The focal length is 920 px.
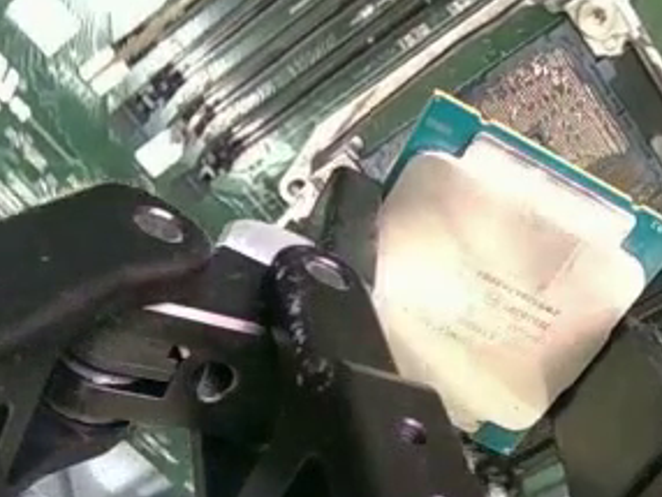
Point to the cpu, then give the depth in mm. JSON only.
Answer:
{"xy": [496, 303], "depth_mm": 143}

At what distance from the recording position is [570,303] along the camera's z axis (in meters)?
0.14

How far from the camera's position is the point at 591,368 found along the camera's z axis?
0.15 m

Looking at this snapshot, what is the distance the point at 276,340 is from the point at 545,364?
6.0 cm

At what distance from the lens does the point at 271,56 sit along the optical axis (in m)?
0.22

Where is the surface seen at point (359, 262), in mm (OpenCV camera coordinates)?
(4, 2, 124)

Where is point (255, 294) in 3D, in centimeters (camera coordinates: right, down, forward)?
(-0.9, 0.6, 11.4)

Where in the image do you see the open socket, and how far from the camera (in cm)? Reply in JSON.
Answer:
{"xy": [558, 88], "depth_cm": 21.3}

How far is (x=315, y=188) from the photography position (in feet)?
0.76

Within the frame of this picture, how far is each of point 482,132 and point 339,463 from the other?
0.07 m

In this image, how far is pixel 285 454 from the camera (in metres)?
0.09

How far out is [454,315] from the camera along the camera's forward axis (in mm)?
145

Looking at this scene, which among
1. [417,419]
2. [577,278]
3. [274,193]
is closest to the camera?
[417,419]

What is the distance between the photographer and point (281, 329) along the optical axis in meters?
0.10

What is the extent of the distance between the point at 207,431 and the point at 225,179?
0.448 ft

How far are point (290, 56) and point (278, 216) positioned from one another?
4.2cm

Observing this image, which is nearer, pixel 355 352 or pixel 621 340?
pixel 355 352

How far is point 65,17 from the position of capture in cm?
22.5

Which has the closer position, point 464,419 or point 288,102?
point 464,419
